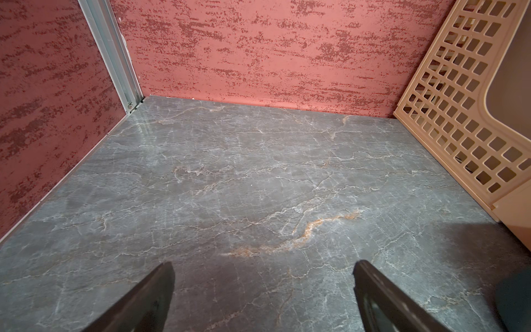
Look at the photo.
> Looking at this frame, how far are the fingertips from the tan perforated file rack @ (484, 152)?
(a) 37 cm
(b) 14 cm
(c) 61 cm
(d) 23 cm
(a)
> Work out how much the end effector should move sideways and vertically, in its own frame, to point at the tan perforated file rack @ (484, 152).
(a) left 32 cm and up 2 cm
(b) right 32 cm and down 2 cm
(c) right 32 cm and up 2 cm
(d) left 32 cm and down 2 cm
(b)
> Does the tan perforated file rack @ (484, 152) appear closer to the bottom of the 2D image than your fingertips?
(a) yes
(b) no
(b)
